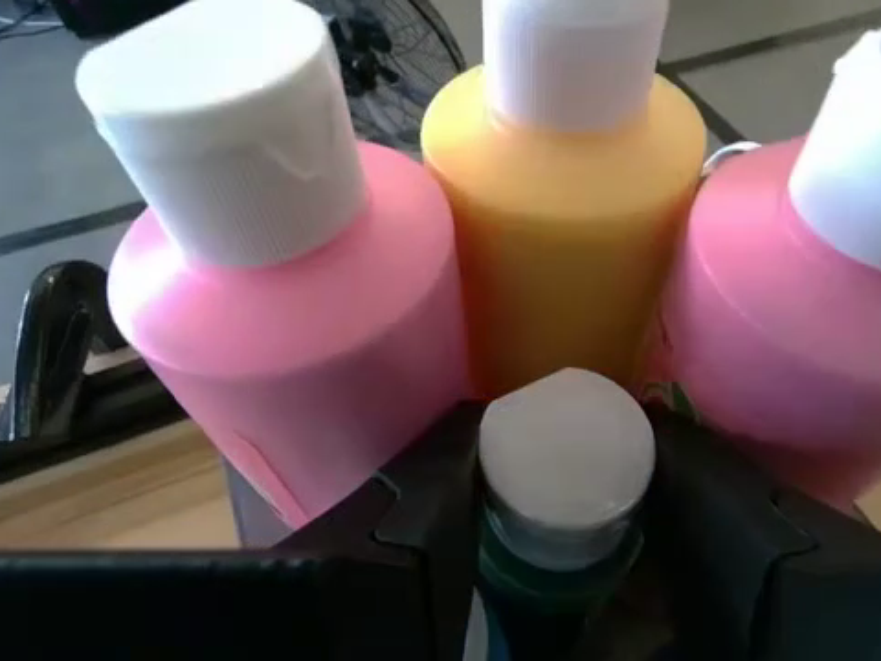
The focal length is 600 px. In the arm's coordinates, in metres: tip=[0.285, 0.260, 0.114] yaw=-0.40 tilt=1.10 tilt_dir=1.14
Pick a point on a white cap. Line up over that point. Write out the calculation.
White cap: pixel (544, 551)
Spot straight below the gripper: (556, 438)
Error right in the image ≈ -0.004 m
Error up in the image ≈ -0.023 m
Image right, in the arm's axes = (cos(yaw), sin(yaw)) = (cos(-0.40), sin(-0.40)) = (0.921, -0.389)
Image up, in the arm's axes = (-sin(yaw), cos(yaw)) = (0.389, 0.921)
Move = error right * image right + error up * image up = -0.004 * (0.921, -0.389) + (-0.023) * (0.389, 0.921) = (-0.013, -0.020) m
New position = tip + move = (0.285, 0.260) + (-0.013, -0.020) = (0.272, 0.240) m
Length of the move = sqrt((-0.013)^2 + (-0.020)^2) = 0.024 m
Lined up to begin with (within 0.02 m)? 0.024 >= 0.02, so no
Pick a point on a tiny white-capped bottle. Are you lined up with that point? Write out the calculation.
Tiny white-capped bottle: pixel (566, 450)
Spot straight below the gripper: (556, 438)
Error right in the image ≈ -0.001 m
Error up in the image ≈ -0.015 m
Image right, in the arm's axes = (cos(yaw), sin(yaw)) = (cos(-0.40), sin(-0.40)) = (0.921, -0.389)
Image up, in the arm's axes = (-sin(yaw), cos(yaw)) = (0.389, 0.921)
Move = error right * image right + error up * image up = -0.001 * (0.921, -0.389) + (-0.015) * (0.389, 0.921) = (-0.007, -0.013) m
New position = tip + move = (0.285, 0.260) + (-0.007, -0.013) = (0.278, 0.247) m
Length of the move = sqrt((-0.007)^2 + (-0.013)^2) = 0.015 m
Lined up (within 0.02 m)? 0.015 < 0.02, so yes
